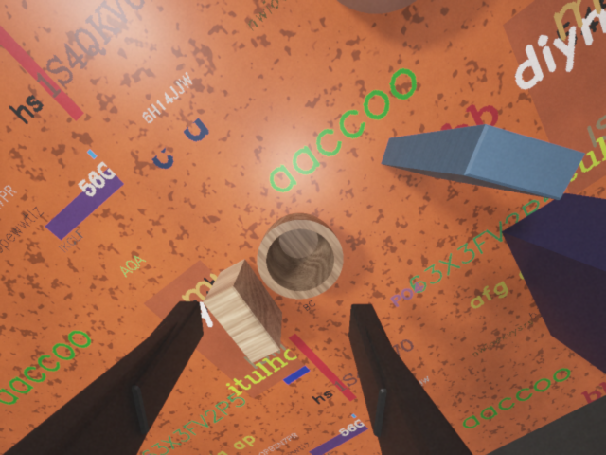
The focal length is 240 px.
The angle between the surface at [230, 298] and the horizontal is 0 degrees.
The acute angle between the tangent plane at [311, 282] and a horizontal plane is 88 degrees.
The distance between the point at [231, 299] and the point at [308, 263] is 2.1 inches.
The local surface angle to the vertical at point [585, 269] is 0 degrees.
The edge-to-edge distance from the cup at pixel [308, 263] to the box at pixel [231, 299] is 0.6 inches.
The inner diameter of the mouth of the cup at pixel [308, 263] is 1.4 inches.
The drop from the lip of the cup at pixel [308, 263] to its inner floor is 1.3 inches.
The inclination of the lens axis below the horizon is 72 degrees.
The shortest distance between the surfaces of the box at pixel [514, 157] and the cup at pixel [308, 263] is 1.9 inches.
